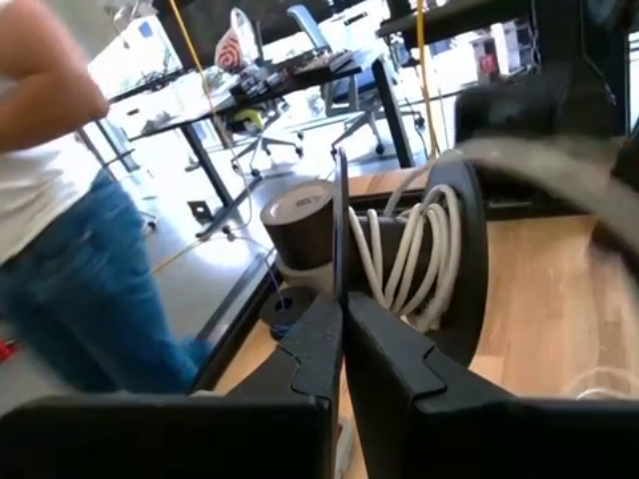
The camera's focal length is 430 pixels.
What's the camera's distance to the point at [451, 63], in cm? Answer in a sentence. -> From where the picture was taken, the point at [451, 63] is about 330 centimetres away.
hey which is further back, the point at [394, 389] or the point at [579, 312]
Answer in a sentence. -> Between the point at [394, 389] and the point at [579, 312], the more distant from the lens is the point at [579, 312].
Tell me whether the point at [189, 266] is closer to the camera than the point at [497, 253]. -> No
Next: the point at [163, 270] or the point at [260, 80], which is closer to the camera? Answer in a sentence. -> Measured from the camera, the closer of the point at [163, 270] and the point at [260, 80] is the point at [260, 80].
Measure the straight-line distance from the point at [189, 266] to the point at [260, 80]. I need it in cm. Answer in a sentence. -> Going straight from the point at [189, 266] to the point at [260, 80] covers 123 centimetres.
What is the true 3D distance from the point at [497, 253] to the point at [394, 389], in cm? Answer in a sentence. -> A string stretched from the point at [497, 253] to the point at [394, 389] would measure 52 centimetres.
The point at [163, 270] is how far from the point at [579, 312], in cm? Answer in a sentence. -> The point at [163, 270] lies at a distance from the point at [579, 312] of about 268 centimetres.
